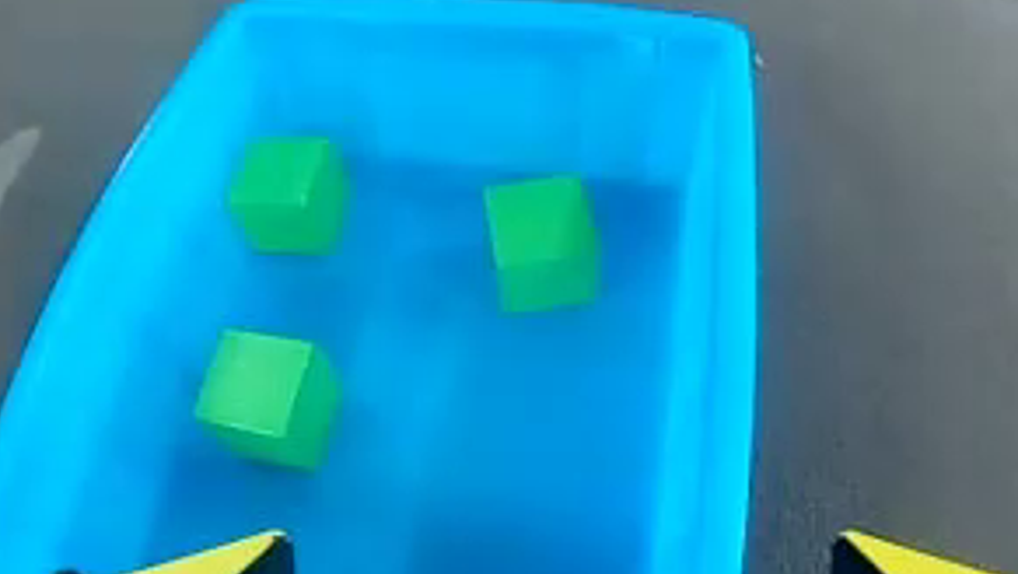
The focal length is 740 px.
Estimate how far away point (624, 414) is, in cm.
21.4
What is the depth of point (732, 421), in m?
0.14
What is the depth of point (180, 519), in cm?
19.2
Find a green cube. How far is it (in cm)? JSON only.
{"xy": [540, 222], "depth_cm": 21.4}
